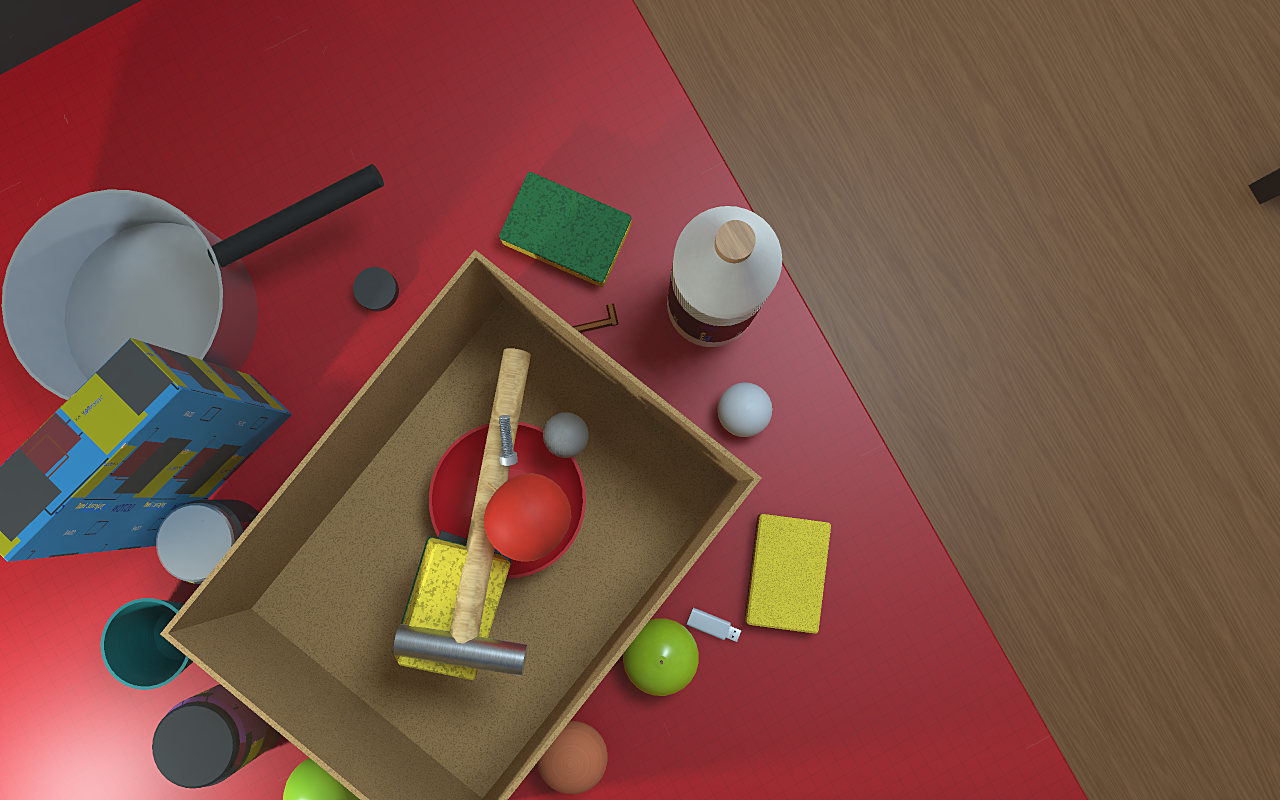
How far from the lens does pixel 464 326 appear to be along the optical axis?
3.840 ft

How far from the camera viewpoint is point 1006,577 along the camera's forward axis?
1.967 m

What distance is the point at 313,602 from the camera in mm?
1217

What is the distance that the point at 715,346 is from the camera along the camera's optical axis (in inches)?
48.71

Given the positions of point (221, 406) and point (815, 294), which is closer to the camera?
point (221, 406)

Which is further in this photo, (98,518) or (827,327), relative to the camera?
(827,327)

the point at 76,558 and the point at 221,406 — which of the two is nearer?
the point at 221,406

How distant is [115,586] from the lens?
1221 millimetres

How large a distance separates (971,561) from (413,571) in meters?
1.060

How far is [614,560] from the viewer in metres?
1.221

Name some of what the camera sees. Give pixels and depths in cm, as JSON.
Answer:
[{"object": "ball", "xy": [565, 435], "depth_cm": 114.5}, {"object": "sponge", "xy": [787, 573], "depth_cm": 119.8}]

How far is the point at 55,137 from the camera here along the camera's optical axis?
1255 mm

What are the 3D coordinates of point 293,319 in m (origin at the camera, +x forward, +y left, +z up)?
(1.241, 0.345, 0.080)

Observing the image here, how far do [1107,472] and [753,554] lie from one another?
99.2 centimetres

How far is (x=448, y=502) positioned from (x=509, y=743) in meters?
0.241

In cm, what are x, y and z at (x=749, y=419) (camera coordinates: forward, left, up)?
(118.4, -10.4, -1.9)

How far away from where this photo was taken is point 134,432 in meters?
0.931

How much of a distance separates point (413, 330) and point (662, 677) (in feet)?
1.305
